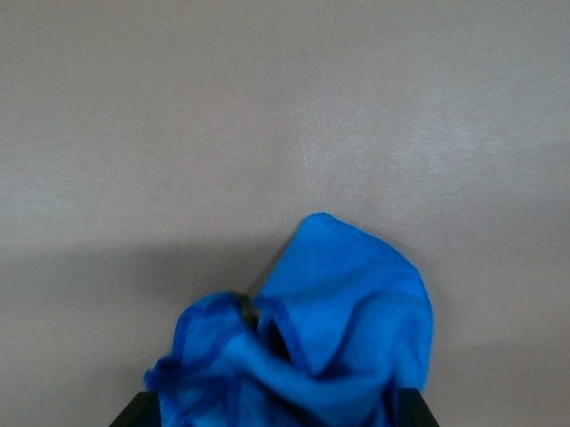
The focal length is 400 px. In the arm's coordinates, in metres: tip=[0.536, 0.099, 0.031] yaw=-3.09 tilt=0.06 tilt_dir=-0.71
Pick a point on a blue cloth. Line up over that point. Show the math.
Blue cloth: pixel (278, 409)
Going straight down, the gripper lands at: (279, 397)
Offset right in the image ~ 0.001 m
Offset up in the image ~ 0.001 m
Image right, in the arm's axes = (cos(yaw), sin(yaw)) = (cos(-3.09), sin(-3.09)) = (-0.999, -0.052)
Image up, in the arm's axes = (-sin(yaw), cos(yaw)) = (0.052, -0.999)
Move = offset right * image right + offset up * image up = 0.001 * (-0.999, -0.052) + 0.001 * (0.052, -0.999) = (-0.001, -0.001) m
New position = tip + move = (0.536, 0.099) + (-0.001, -0.001) = (0.535, 0.098) m
Distance to move = sqrt((-0.001)**2 + (-0.001)**2) = 0.001 m
Lined up before moving (within 0.02 m)? 0.001 < 0.02, so yes
